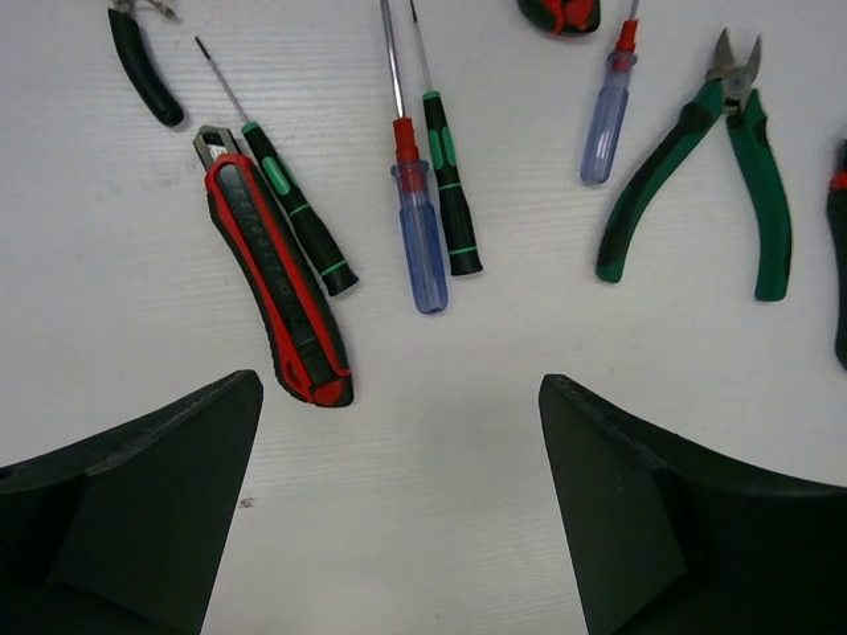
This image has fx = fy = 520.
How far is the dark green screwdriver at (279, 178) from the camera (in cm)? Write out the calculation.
Physical span ~ 14.7 cm
Endpoints: (195, 36), (345, 289)
Span in pixels = sqrt((345 - 195)**2 + (289 - 36)**2) = 294 px
Depth = focal length * physical span / span in pixels = 520 * 14.7 / 294 = 26.0 cm
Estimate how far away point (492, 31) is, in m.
0.273
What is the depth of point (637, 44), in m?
0.282
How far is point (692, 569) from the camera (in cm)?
6.8
